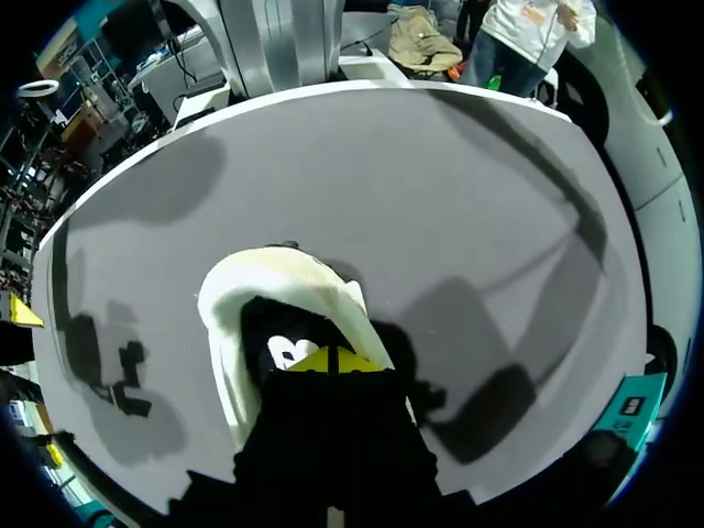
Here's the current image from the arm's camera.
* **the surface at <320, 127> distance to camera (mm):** 234
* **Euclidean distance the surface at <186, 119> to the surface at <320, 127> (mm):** 651
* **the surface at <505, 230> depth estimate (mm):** 203
